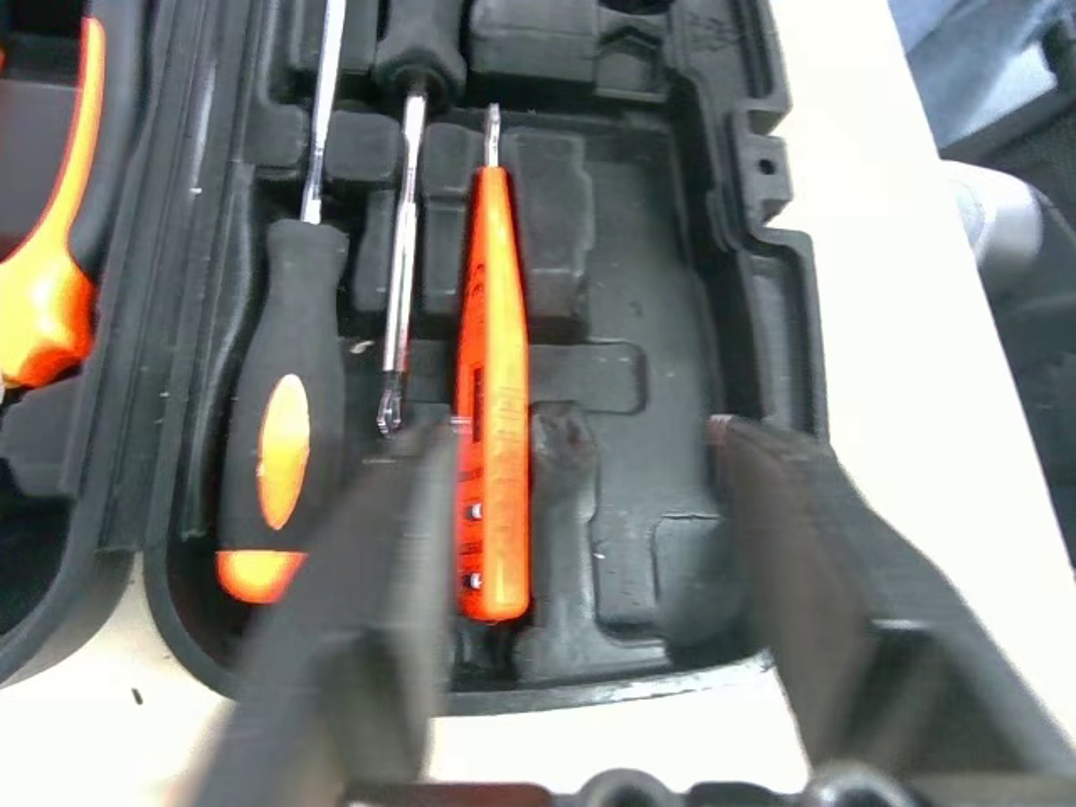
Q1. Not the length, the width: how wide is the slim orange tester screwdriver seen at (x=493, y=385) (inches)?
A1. 0.7 inches, roughly.

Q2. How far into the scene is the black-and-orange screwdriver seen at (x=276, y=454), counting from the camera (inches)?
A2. Somewhere near 5.3 inches.

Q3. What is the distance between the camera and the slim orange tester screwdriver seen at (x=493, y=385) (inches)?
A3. Around 5.8 inches.

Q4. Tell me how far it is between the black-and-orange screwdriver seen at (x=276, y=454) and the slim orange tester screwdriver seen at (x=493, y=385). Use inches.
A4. 1.9 inches or so.

